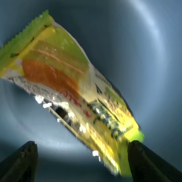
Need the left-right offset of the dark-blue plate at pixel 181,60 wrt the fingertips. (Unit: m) 0.081 m to the right
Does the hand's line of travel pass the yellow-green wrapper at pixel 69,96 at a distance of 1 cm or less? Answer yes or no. no
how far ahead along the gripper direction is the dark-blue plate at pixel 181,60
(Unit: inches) 2.3 in
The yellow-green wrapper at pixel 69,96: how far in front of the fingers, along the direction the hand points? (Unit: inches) 1.1 in
